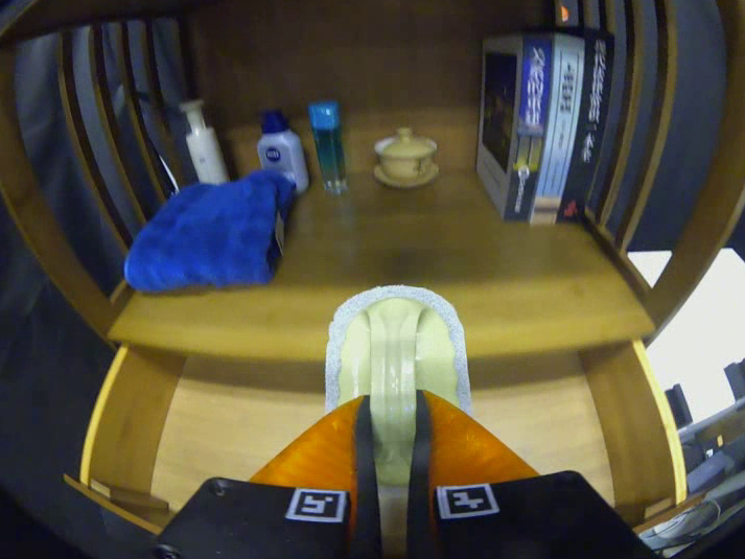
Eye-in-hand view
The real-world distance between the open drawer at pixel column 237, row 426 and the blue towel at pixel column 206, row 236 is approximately 0.236 m.
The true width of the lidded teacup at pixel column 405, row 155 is 0.078 m.
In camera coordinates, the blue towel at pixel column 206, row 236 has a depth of 0.302 m.
